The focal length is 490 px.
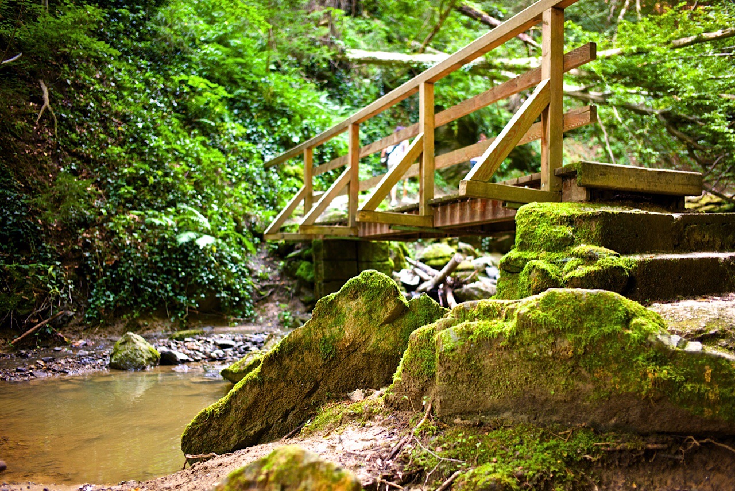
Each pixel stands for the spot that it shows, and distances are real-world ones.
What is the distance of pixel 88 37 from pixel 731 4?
11.7 meters

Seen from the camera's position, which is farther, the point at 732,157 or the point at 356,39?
the point at 356,39

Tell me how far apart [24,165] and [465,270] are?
7.74 metres

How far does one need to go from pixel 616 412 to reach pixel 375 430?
123 cm

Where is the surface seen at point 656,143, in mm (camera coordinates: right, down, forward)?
(6993, -2477, 11883)

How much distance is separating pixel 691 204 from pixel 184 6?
13.0 meters

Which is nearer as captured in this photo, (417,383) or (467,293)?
(417,383)

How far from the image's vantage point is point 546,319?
2.27 m

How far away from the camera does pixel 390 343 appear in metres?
3.37

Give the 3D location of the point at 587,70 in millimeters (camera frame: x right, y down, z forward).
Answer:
(5166, -4105, 11531)

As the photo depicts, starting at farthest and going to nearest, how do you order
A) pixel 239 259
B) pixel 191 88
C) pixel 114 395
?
pixel 191 88, pixel 239 259, pixel 114 395

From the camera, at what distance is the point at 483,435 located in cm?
234

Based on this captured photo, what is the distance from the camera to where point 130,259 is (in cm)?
821

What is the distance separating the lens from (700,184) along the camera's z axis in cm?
416

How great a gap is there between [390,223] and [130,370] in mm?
3970

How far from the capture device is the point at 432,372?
276cm

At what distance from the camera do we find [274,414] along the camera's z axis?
3316 millimetres

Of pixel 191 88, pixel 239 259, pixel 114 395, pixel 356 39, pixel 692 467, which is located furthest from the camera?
pixel 356 39

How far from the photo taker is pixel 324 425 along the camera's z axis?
3053mm

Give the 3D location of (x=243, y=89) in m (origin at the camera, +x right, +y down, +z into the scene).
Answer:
(-3.25, -4.10, 12.88)

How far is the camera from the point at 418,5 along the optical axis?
47.3 feet

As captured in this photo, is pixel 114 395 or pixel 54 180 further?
pixel 54 180

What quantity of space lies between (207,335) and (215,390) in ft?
9.56
